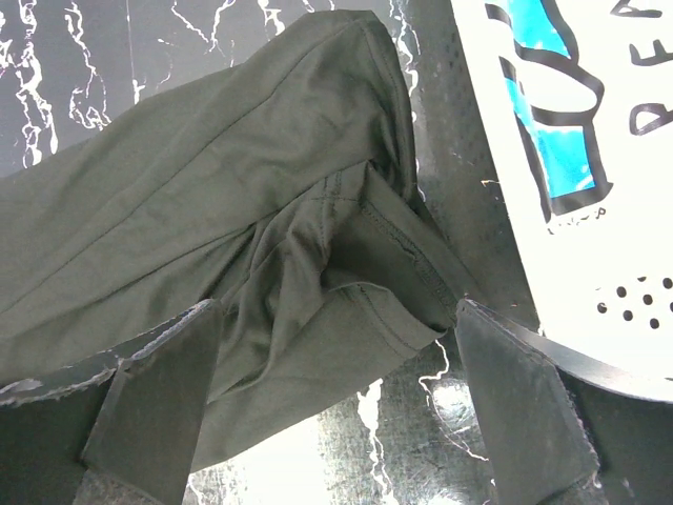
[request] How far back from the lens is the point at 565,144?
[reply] 195 mm
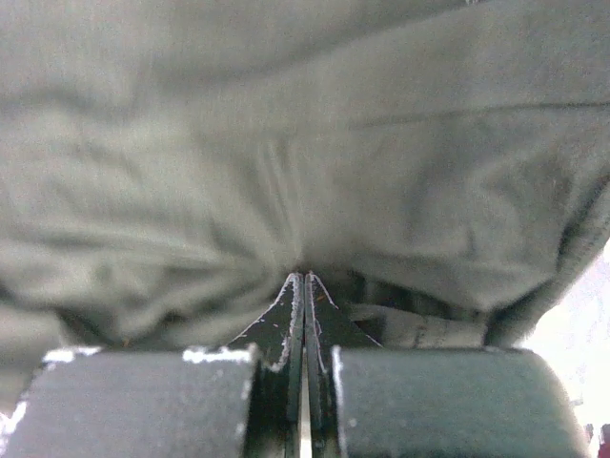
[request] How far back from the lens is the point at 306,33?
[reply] 118 mm
